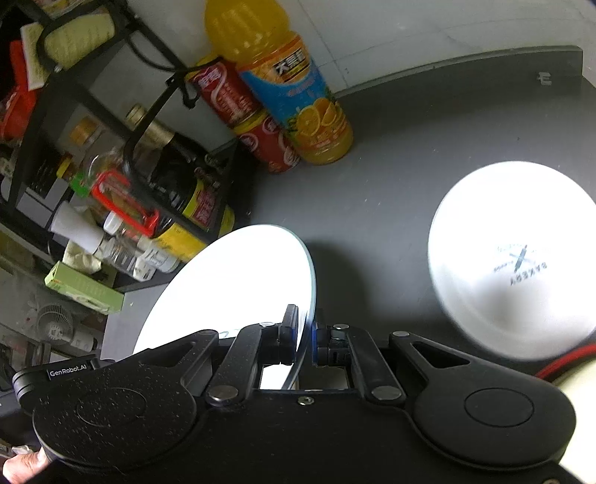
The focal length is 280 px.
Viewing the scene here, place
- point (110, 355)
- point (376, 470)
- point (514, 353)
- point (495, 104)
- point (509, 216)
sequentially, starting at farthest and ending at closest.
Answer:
point (110, 355) > point (495, 104) > point (509, 216) > point (514, 353) > point (376, 470)

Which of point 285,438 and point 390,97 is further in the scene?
point 390,97

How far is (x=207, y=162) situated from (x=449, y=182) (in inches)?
11.65

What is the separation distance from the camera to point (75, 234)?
335 mm

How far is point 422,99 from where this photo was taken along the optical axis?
1.029 feet

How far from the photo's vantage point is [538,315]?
0.15 m

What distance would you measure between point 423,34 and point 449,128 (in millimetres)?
128

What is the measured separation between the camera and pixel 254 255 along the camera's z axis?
0.646ft

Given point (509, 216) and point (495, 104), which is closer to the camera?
point (509, 216)

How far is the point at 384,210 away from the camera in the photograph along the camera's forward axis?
0.886 feet

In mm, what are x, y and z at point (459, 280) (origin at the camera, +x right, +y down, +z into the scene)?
(120, 26, 188)

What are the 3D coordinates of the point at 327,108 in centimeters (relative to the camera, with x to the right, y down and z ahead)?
(2.6, -15.4, 28.2)

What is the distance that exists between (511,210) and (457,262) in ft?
0.24

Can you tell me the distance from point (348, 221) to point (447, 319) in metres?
0.14

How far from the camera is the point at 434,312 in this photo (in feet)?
0.66

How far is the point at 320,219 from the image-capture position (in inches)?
12.05

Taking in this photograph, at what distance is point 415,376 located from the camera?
64 millimetres
